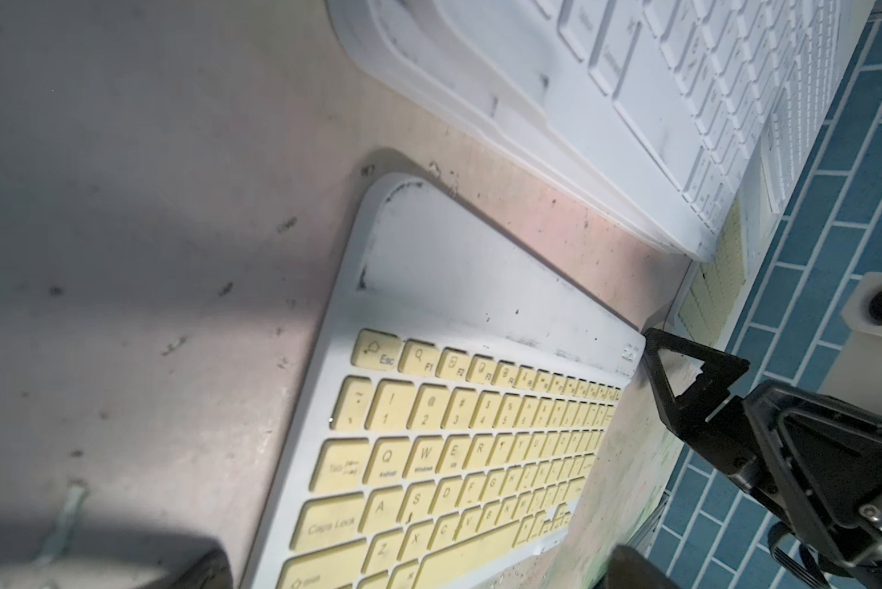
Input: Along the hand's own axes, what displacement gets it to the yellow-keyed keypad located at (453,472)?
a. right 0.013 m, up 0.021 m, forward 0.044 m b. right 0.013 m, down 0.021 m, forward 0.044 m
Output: b. right 0.013 m, down 0.021 m, forward 0.044 m
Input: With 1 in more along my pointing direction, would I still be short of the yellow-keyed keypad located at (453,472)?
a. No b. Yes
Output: b. Yes
